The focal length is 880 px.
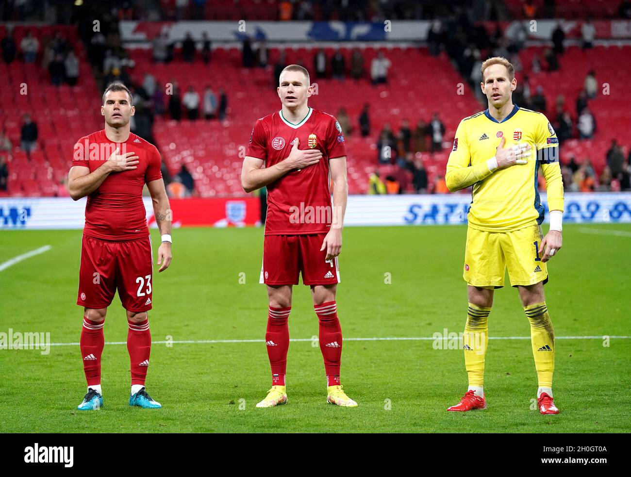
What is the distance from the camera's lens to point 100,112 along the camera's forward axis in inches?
1203

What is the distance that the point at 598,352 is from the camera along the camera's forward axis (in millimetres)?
7824

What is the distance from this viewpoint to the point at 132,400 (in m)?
5.90

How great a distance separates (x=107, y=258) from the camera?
589cm

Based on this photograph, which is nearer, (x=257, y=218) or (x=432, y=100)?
(x=257, y=218)

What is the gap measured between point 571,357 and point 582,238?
12169 mm

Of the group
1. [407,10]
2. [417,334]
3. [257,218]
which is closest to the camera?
[417,334]

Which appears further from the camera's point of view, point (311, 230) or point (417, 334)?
point (417, 334)

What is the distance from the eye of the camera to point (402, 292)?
12.0m

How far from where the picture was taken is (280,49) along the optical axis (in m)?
34.3

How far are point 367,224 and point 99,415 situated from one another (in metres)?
18.4

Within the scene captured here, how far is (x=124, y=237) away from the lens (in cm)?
594

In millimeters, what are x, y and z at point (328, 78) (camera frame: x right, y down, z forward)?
(500, -5996, 33062)

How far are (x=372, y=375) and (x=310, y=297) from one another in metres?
4.69

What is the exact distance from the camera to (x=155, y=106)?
99.7 feet

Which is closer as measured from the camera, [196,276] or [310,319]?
[310,319]

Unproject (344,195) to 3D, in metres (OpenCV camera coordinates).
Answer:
(0.20, -0.29, 5.98)

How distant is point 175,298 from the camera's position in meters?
11.6

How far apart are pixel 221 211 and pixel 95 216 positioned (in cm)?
1770

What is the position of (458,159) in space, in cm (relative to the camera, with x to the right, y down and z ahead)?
(96, -53, 593)

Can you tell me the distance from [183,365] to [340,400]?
79.1 inches

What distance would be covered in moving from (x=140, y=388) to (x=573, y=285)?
26.7ft

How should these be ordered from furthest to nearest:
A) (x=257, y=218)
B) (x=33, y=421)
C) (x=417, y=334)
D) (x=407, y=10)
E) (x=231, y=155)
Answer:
(x=407, y=10)
(x=231, y=155)
(x=257, y=218)
(x=417, y=334)
(x=33, y=421)
